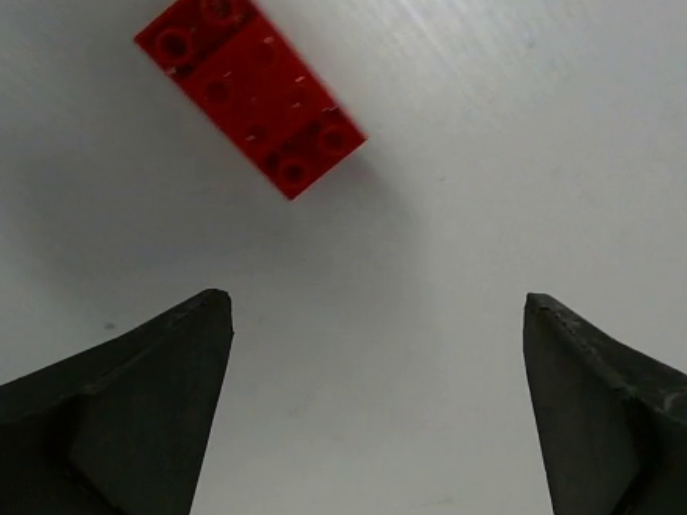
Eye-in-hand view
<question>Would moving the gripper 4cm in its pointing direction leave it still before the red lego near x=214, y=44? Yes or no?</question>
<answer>Yes</answer>
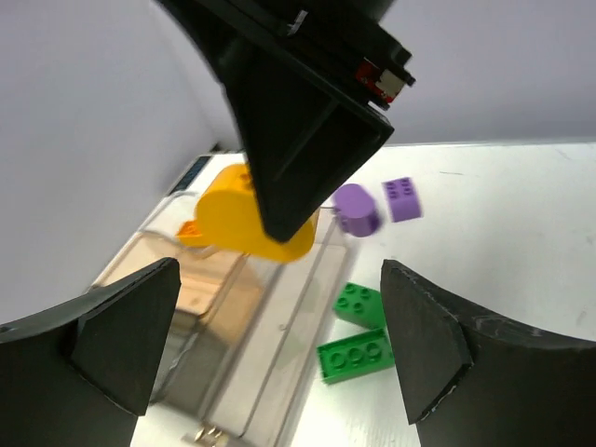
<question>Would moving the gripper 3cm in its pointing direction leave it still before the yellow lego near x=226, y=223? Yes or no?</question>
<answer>Yes</answer>
